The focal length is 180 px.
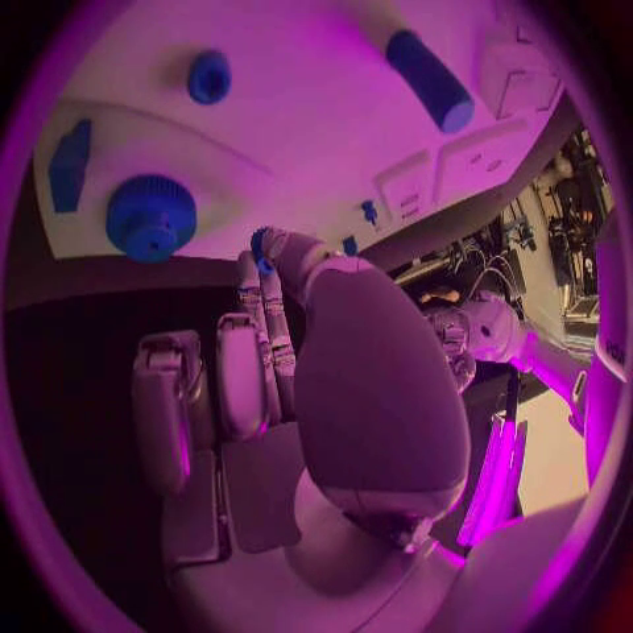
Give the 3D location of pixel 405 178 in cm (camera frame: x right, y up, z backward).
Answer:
(8.7, 10.3, -13.3)

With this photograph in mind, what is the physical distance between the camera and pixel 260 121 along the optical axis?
62 mm

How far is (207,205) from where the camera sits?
4.07 inches

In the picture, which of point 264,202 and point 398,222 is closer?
point 264,202

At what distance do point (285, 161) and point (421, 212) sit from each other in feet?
0.73

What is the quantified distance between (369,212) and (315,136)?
0.11 meters

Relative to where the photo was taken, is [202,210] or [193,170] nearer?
[193,170]

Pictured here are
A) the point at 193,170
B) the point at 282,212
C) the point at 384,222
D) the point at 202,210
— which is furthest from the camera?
the point at 384,222

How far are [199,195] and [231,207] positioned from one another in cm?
2.7

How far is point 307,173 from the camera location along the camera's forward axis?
111mm

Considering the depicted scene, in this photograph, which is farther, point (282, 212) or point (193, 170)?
point (282, 212)

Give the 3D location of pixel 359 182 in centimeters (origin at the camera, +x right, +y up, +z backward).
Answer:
(4.2, 9.6, -13.8)

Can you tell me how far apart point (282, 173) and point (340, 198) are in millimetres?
71

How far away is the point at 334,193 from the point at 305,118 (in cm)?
8.1

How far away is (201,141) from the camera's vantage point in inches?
2.37

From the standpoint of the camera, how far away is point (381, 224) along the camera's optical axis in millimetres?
234

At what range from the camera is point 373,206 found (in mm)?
182

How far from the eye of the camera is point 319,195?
142mm

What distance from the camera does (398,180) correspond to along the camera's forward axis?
0.13 meters

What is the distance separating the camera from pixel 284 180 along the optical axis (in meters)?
0.11

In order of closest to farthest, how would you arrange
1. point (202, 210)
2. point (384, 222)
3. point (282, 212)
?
point (202, 210)
point (282, 212)
point (384, 222)

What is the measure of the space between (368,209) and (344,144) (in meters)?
0.09

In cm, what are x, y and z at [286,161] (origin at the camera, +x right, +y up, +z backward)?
(-1.6, 7.8, -9.5)
